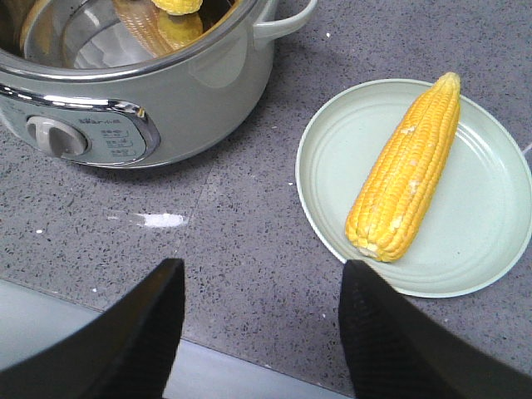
To place the green plate located at (474, 236) at the electric pot located at (117, 83), the robot would have to move it horizontally to the left in the image.
Direction to move the gripper sideways, away from the corn: left.
Vertical direction in the photo, the corn to the electric pot located at (117, 83): up.
the on-screen vertical direction for getting the green plate located at (474, 236) to the electric pot located at (117, 83) is up
